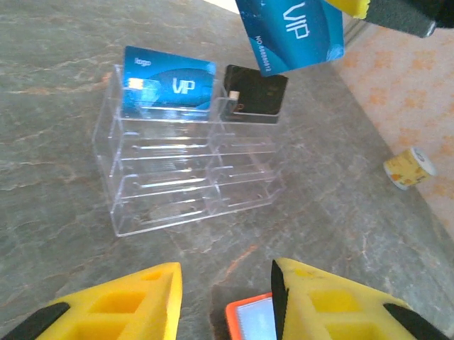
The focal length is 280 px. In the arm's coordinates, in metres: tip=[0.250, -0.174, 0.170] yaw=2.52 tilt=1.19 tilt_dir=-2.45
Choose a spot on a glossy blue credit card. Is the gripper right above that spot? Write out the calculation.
Glossy blue credit card: pixel (294, 35)
Spot straight below the gripper: (111, 334)
Error right in the image ≈ 0.024 m
Error up in the image ≈ 0.129 m
Image right, in the arm's axes = (cos(yaw), sin(yaw)) = (cos(2.52), sin(2.52)) = (-0.813, 0.582)
Image up, in the arm's axes = (-sin(yaw), cos(yaw)) = (-0.582, -0.813)
Move = error right * image right + error up * image up = 0.024 * (-0.813, 0.582) + 0.129 * (-0.582, -0.813) = (-0.095, -0.091) m
New position = tip + move = (0.250, -0.174) + (-0.095, -0.091) = (0.155, -0.265) m
Distance to move = sqrt((-0.095)^2 + (-0.091)^2) = 0.132 m
Lined up (within 0.02 m)? 0.132 >= 0.02, so no
